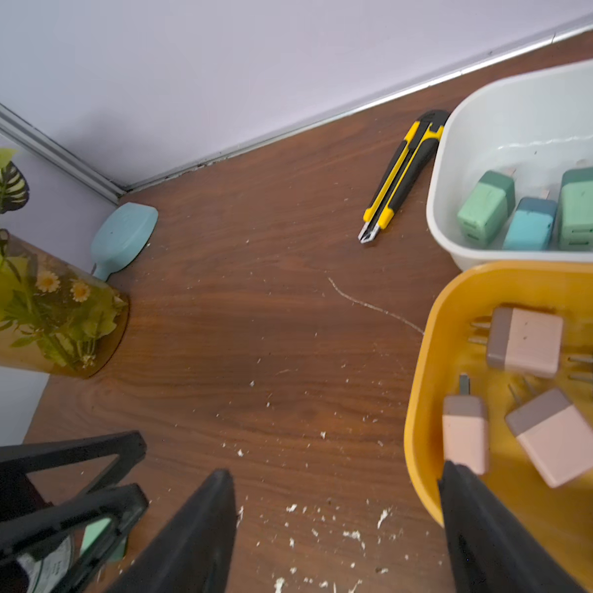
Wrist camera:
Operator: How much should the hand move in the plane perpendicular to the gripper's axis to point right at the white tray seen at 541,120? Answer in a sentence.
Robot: To face the white tray seen at 541,120 head-on, the hand should translate 18.5 centimeters to the right and 8.8 centimeters up.
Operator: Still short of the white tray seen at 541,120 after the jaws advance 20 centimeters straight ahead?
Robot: yes
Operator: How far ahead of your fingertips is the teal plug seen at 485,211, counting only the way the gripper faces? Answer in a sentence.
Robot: The fingertips would come level with the teal plug seen at 485,211 after a forward move of 22.3 centimeters.
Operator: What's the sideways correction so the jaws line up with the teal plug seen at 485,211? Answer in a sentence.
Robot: Centering the tool tip on the teal plug seen at 485,211 calls for a sideways translation of 13.3 centimeters to the right.
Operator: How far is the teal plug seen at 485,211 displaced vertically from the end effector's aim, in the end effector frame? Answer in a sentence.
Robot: In the wrist camera image, the vertical offset of the teal plug seen at 485,211 from the gripper's pointing line is 2.3 centimeters up.
